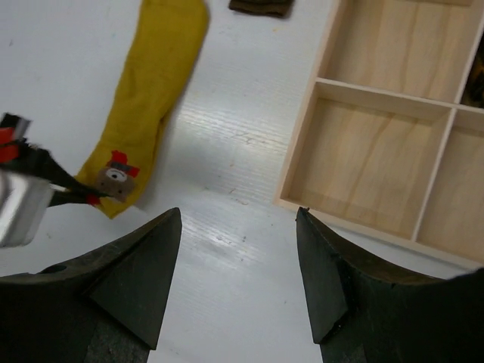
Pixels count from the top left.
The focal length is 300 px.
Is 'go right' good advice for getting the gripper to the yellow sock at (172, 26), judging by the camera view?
No
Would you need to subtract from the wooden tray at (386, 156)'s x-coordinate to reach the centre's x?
Yes
